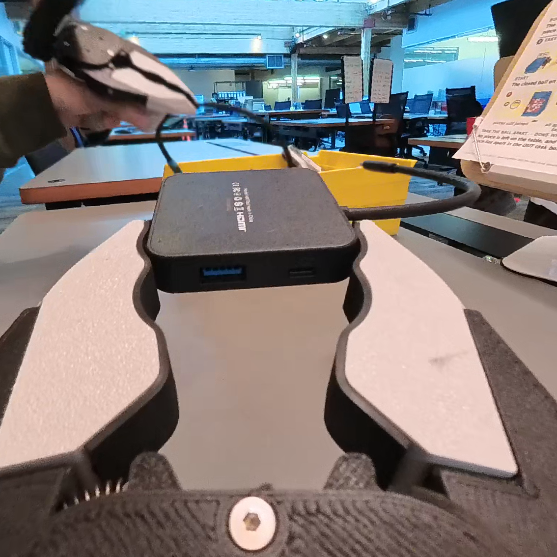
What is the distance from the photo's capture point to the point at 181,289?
115 millimetres

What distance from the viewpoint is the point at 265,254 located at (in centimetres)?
11.2

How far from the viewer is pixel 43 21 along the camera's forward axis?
0.34 meters

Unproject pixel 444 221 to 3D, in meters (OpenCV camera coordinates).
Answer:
(0.251, -0.091, 0.623)

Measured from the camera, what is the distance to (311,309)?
36.3 centimetres

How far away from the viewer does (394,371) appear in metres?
0.08

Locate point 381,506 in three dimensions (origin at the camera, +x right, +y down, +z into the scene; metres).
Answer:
(0.013, 0.029, 0.055)

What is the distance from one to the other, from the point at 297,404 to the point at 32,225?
0.60 metres

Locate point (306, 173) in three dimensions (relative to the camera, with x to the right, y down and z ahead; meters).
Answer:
(0.010, -0.041, 0.150)

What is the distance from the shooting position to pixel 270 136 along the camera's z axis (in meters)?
4.62

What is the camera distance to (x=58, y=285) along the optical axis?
0.09m

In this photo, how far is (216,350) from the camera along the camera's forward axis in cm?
30.1

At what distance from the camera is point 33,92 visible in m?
0.39
